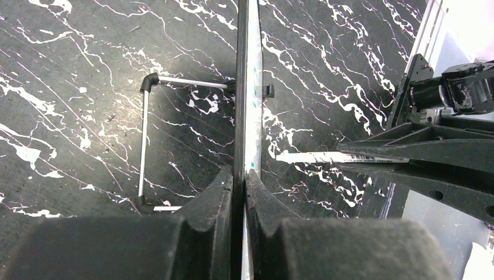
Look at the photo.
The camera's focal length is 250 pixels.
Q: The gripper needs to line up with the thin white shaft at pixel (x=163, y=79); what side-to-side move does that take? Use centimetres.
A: left: 9.2 cm
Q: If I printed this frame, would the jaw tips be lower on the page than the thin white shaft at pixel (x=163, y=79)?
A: yes
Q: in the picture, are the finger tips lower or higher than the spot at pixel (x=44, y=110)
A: lower
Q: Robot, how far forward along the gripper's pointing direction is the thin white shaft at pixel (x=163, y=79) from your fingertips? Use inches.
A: 6.7 in
